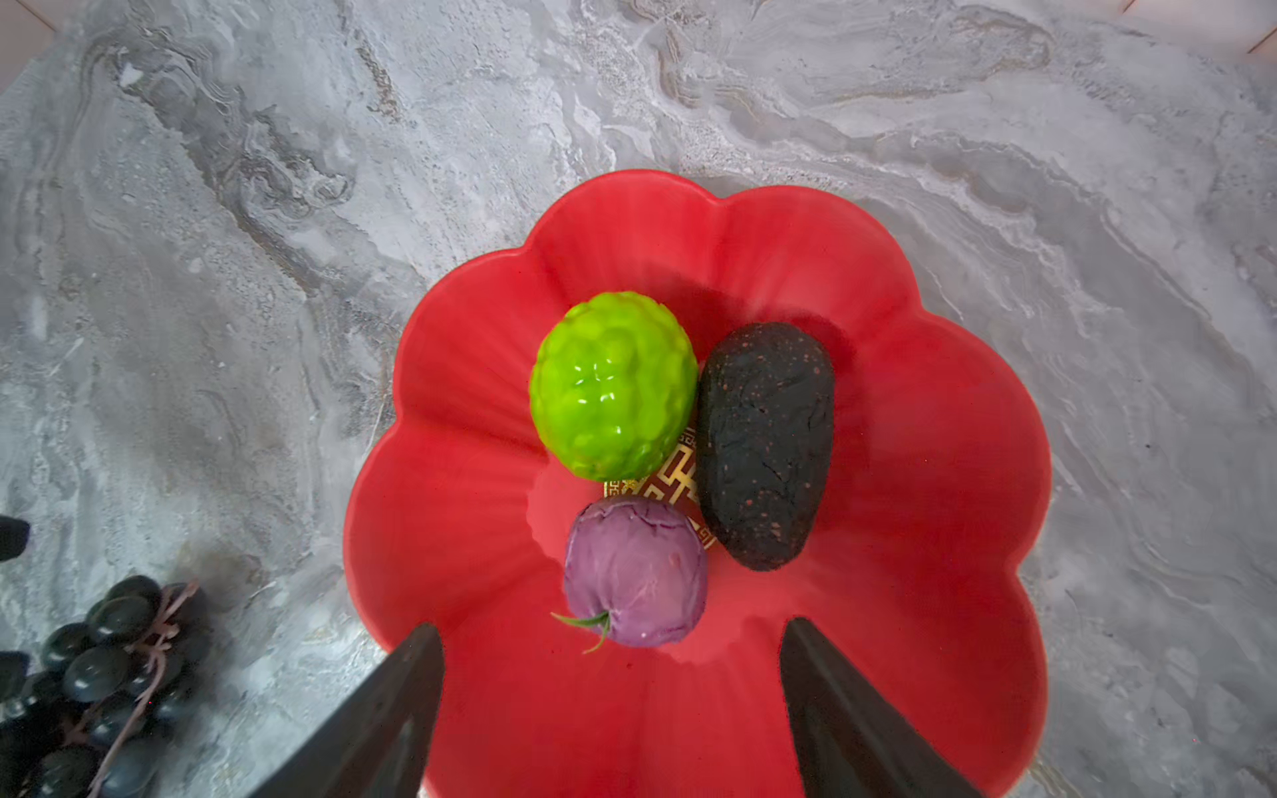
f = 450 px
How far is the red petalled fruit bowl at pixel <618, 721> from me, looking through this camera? 17.9 cm.
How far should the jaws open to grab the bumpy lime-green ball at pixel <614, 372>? 6.0 cm.
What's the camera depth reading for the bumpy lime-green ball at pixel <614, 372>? 15.4 cm.
